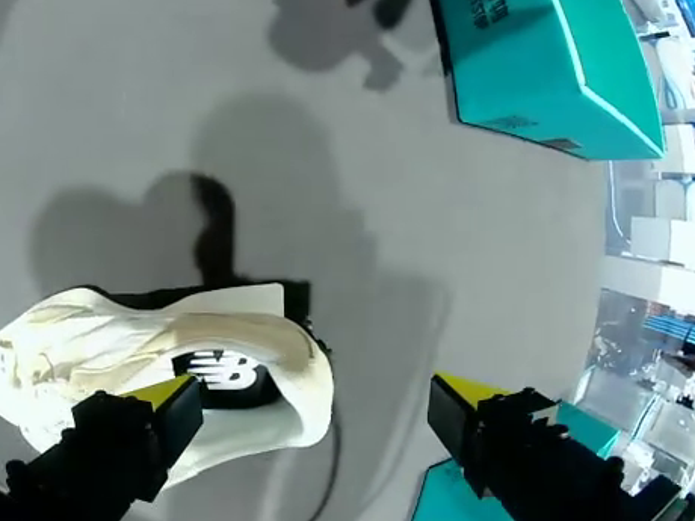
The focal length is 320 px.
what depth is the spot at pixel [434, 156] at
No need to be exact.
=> ~0.27 m
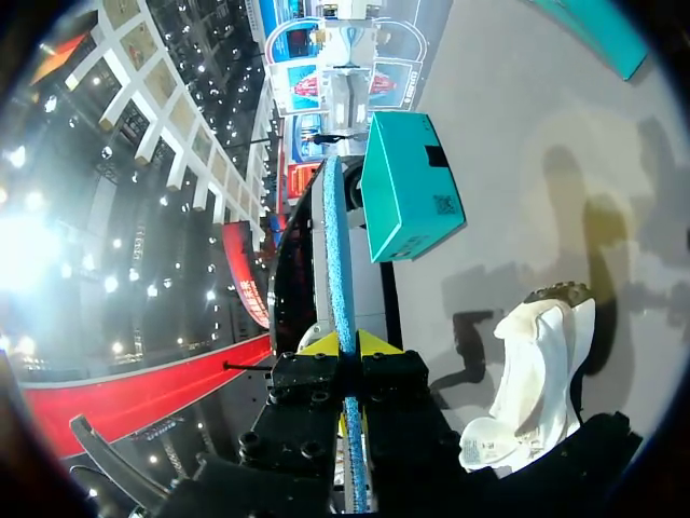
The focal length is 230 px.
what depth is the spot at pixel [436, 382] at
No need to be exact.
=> ~0.57 m
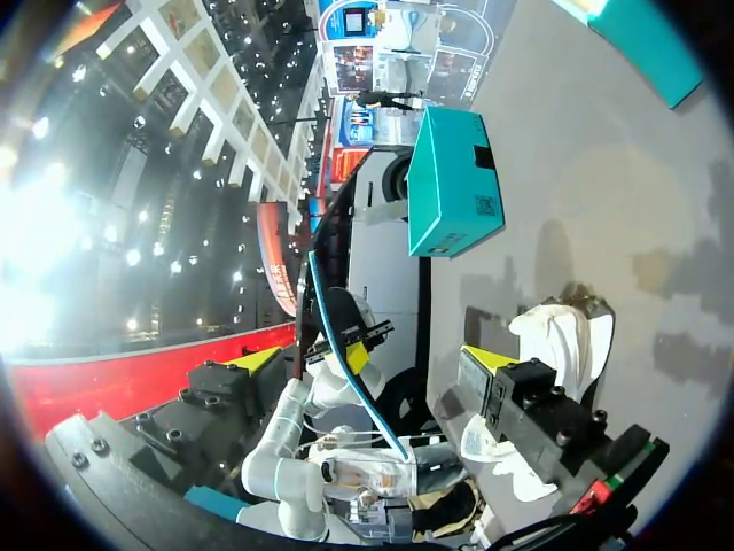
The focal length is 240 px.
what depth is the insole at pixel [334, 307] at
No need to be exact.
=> ~0.35 m
